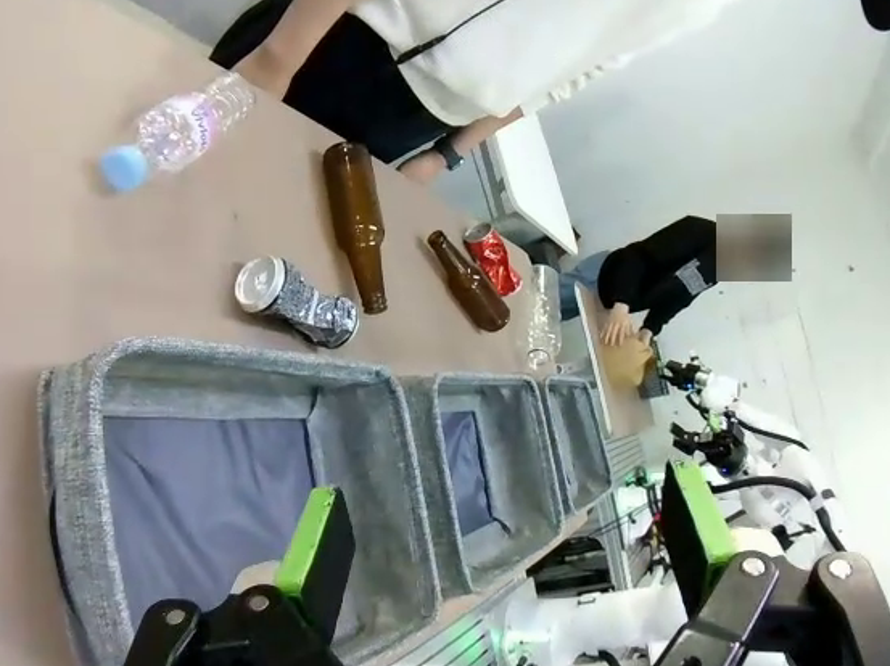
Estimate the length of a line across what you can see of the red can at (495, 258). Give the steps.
True size ≈ 12.9 cm
Endpoints: (474, 227), (516, 290)
Size in the image = sqrt((516 - 474)^2 + (290 - 227)^2) = 76 px
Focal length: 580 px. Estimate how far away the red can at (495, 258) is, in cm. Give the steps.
Distance = focal length * true size / size in the image = 580 * 12.9 / 76 = 98.4 cm
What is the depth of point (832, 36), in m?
2.134
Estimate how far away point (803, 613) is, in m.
0.078
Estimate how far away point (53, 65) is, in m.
0.337
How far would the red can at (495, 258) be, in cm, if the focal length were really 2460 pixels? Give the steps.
Distance = focal length * true size / size in the image = 2460 * 12.9 / 76 = 417.6 cm
